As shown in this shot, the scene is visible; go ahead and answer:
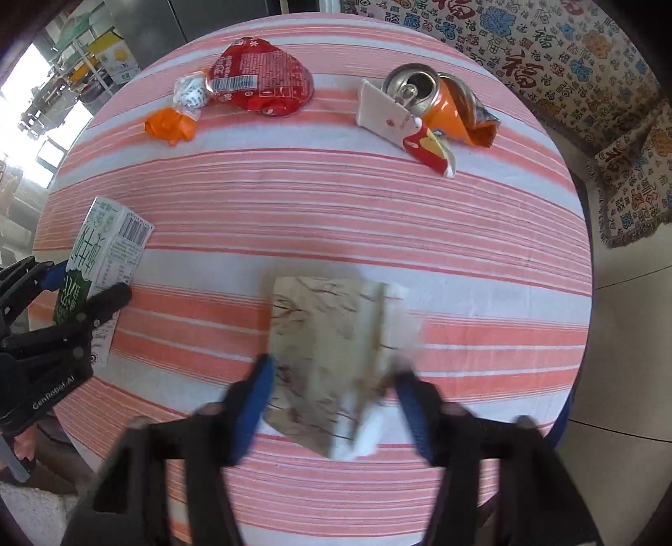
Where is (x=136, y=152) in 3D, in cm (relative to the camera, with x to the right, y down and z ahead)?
(-19.0, -13.4, 17.3)

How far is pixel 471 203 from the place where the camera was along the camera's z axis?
0.525ft

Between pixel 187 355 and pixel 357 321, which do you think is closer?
pixel 357 321

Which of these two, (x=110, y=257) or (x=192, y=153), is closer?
(x=110, y=257)

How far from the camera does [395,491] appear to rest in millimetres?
128

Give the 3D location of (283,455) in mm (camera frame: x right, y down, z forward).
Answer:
(-29, 101, 133)

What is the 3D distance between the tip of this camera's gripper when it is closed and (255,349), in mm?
47

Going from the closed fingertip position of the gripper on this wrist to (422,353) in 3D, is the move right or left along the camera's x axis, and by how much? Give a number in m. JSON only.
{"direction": "right", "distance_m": 0.053}

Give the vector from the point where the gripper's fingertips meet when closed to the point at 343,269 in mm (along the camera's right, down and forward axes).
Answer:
(6, -48, 22)

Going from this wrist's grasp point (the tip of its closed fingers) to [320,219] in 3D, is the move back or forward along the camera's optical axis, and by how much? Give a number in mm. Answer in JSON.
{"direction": "forward", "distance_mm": 27}

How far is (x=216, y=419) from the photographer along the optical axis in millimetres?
72

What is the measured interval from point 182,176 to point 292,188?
9.5 centimetres

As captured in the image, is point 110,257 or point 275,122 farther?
point 275,122

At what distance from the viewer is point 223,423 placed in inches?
2.81

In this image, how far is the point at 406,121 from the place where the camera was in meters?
0.13

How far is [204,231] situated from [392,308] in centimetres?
13.0

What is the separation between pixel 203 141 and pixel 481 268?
0.23m

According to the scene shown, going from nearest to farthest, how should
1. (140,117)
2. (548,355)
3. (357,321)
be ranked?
(357,321) < (548,355) < (140,117)

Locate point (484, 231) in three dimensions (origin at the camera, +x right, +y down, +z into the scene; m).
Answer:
(0.108, -0.040, 0.156)

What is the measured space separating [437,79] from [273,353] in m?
0.20

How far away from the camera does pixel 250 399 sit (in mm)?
86

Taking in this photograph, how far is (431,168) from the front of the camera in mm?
164

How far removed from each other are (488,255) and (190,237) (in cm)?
20.4

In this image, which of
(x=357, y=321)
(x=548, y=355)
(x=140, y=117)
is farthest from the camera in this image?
(x=140, y=117)

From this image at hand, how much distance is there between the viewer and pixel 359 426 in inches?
4.04

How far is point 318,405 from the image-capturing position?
110 mm

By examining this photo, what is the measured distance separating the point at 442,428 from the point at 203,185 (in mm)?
201
